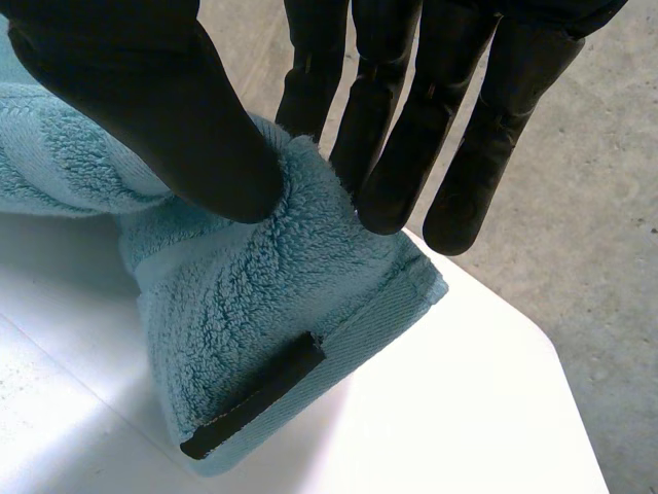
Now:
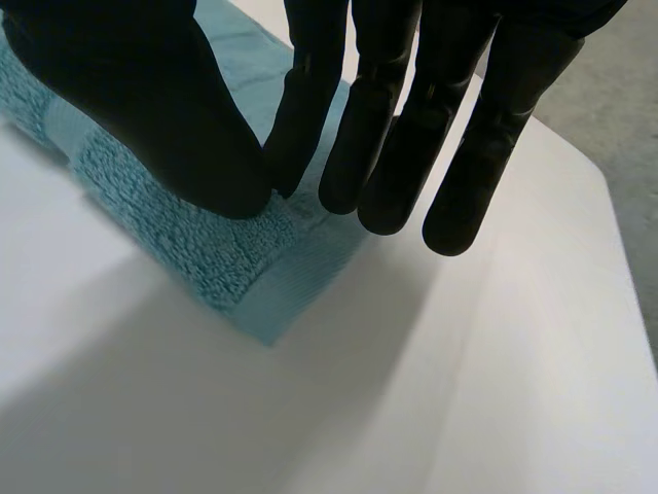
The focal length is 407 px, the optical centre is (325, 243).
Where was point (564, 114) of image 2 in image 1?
[514, 288]
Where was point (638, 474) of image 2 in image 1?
out of view
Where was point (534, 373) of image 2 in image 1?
out of view
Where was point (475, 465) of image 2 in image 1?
out of view
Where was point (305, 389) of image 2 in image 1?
out of view
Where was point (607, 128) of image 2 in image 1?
[549, 301]
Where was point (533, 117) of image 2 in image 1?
[487, 290]
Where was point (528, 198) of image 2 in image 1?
[511, 415]
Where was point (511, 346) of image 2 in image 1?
out of view
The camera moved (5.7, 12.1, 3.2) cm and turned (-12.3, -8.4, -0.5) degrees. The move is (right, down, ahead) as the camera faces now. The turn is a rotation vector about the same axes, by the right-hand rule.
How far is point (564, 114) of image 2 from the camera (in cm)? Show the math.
In image 1: (514, 288)
Lens distortion: small
Corrected for the turn = (514, 288) rotated by (12.3, 8.4, 0.5) degrees = (592, 202)
Parallax in y = 202 - 114 = 88 px
Pixels from centre = 202 - 243 = -41 px
Depth = (focal length · move down - pixels from centre · move ahead) / parallax = (407 · 12.1 - (-41) · 3.2) / 88 = (4924.7 - (-131.2)) / 88 = 5055.9 / 88 = 57.5 cm
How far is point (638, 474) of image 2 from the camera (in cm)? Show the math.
In image 1: out of view, so can't triangulate
Depth by eye ≈ 19.1 cm
